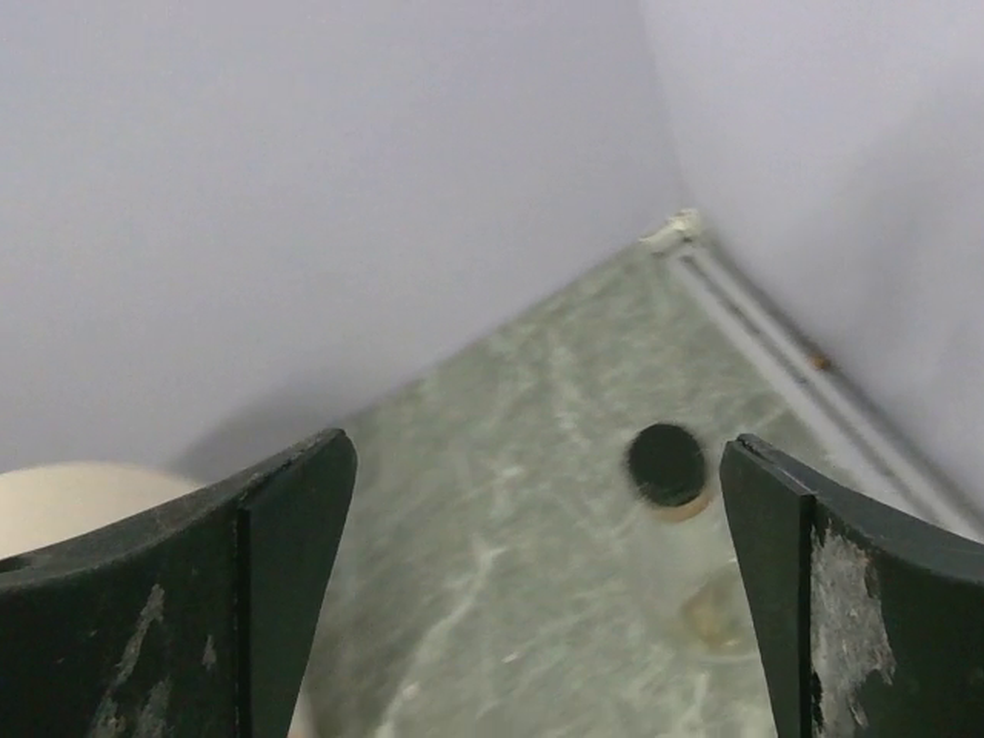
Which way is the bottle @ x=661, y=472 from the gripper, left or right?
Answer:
It's right for the bottle @ x=661, y=472.
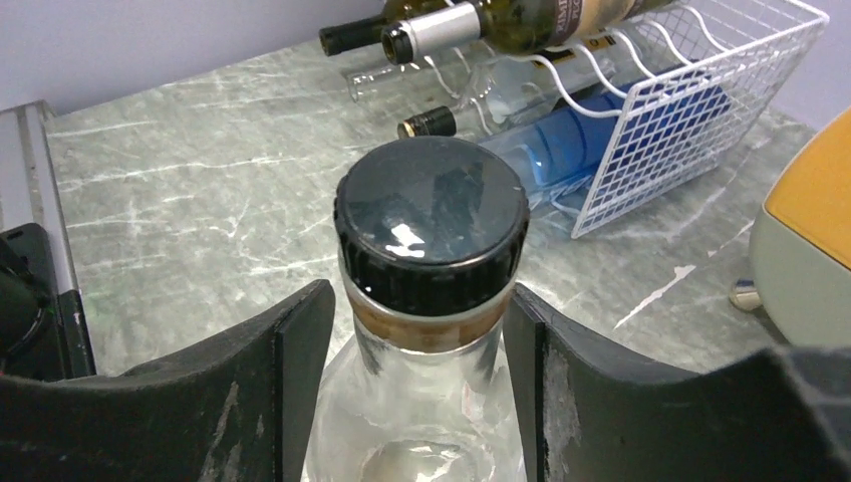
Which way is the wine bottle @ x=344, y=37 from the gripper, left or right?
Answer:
It's left for the wine bottle @ x=344, y=37.
